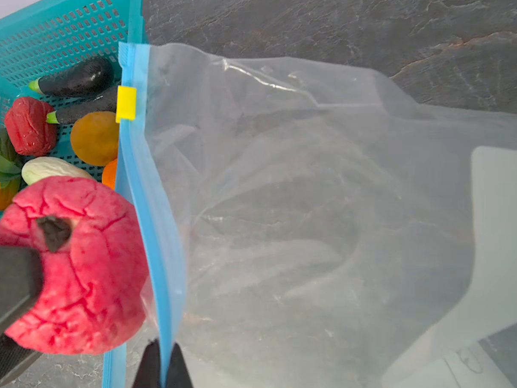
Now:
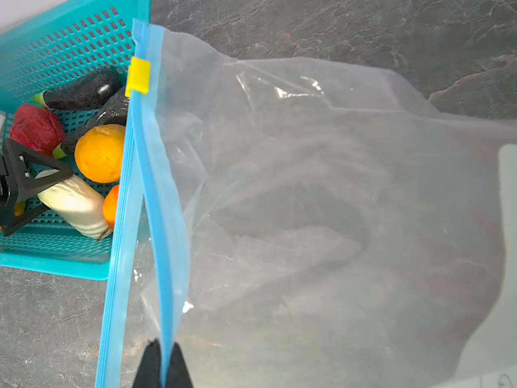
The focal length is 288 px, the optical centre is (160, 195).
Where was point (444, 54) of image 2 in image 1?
[391, 45]
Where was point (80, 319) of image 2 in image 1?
hidden
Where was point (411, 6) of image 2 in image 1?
[362, 5]
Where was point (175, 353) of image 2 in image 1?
on the gripper
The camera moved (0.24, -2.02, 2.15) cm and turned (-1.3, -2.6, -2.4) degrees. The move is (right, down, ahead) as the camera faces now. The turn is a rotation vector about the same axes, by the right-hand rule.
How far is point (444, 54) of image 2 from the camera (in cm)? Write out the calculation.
Same point in image 1: (391, 45)
Lens distortion: small, but non-square pixels can throw off triangulation
Depth by eye ≈ 23.0 cm
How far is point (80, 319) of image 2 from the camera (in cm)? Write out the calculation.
Same point in image 1: hidden, so can't triangulate
Depth by eye ≈ 36.9 cm
